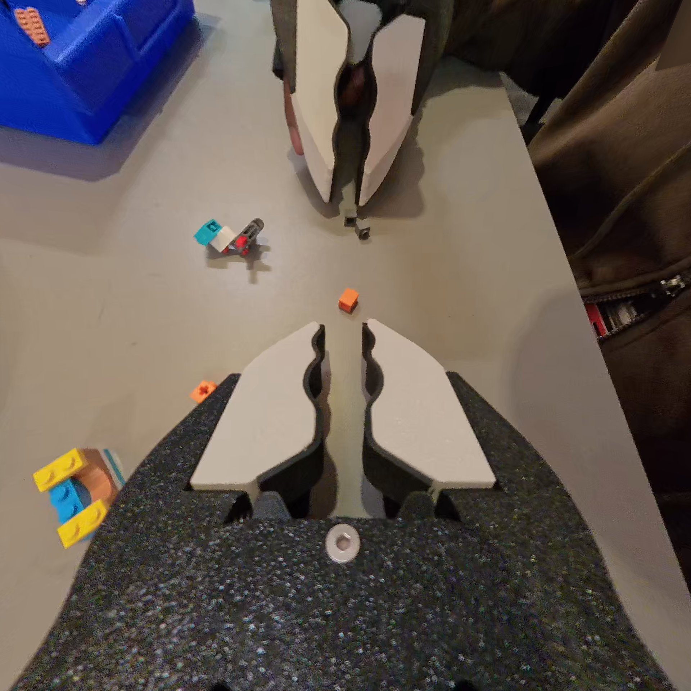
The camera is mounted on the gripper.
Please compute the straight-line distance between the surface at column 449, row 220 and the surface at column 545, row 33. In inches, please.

7.8 inches or so.

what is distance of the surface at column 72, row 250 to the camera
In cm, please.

About 17.3 centimetres.

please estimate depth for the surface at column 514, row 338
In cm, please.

That's 17.6 centimetres.

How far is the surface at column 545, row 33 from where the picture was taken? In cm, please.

It's 24.1 centimetres away.

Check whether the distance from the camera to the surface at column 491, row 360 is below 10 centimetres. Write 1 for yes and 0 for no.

0

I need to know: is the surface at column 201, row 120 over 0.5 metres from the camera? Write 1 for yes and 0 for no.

0

